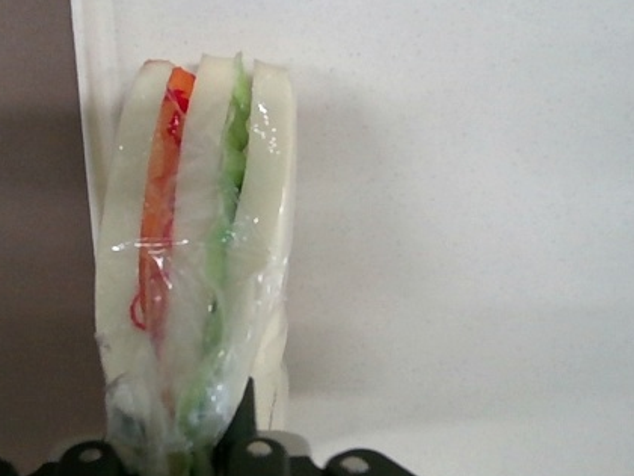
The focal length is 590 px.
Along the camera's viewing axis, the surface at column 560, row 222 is 21.6 centimetres out.
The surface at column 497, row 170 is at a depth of 20.9 centimetres.
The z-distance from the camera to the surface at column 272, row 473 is 11.1 centimetres.
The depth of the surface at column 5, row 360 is 22.9 centimetres.
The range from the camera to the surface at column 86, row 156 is 20.2 centimetres.
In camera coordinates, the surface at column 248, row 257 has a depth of 13.6 centimetres.
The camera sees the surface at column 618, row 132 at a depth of 20.6 centimetres.
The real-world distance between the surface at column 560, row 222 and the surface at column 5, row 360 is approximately 22.0 centimetres.
